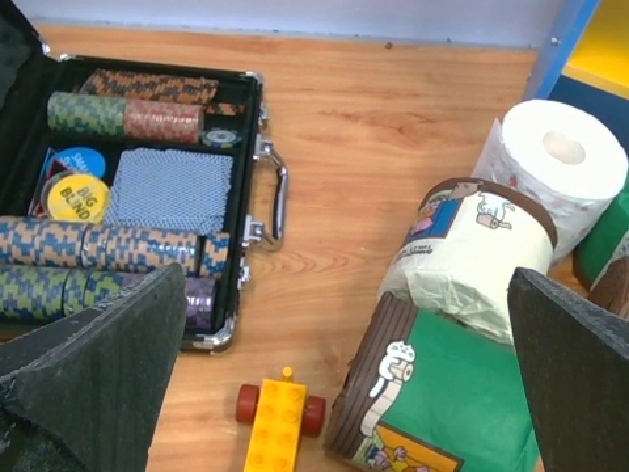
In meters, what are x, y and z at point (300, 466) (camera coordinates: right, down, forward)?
(-0.009, 0.162, 0.408)

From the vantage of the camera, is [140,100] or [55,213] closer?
[55,213]

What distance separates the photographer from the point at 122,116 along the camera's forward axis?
0.528 metres

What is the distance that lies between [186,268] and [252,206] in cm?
10.8

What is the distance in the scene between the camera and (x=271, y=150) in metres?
0.537

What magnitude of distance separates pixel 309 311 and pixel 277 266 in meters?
0.051

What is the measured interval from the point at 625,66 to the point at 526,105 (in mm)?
100

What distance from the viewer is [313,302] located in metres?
0.484

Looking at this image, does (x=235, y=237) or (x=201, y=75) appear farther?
(x=201, y=75)

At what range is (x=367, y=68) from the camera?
66.8 cm

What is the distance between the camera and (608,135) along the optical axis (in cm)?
46.8

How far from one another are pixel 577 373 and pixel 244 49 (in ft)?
2.057

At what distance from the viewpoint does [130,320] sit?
0.113 metres

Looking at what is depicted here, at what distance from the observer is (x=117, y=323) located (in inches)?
4.16

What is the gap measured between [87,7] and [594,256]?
0.617m

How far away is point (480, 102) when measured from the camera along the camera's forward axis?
0.652 metres

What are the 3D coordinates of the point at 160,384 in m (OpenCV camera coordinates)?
(-0.035, 0.034, 0.132)

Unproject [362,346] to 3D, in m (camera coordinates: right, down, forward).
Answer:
(0.031, 0.070, 0.362)

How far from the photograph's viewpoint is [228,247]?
17.92 inches

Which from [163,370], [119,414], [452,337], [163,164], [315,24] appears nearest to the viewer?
[119,414]

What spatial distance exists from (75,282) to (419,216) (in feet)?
0.861

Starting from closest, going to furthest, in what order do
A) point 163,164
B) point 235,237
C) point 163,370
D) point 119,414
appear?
point 119,414 < point 163,370 < point 235,237 < point 163,164
